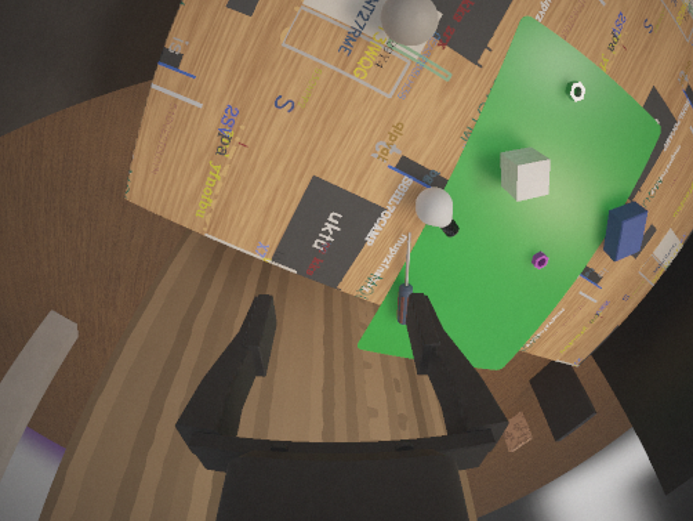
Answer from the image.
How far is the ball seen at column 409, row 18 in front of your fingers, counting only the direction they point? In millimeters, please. 100
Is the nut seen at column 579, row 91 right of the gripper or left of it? right
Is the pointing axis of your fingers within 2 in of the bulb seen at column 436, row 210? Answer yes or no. no
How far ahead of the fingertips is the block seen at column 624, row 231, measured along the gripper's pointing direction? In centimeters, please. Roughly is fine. 13
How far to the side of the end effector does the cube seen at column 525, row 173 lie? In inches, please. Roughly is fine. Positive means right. 6
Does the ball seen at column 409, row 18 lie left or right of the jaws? right
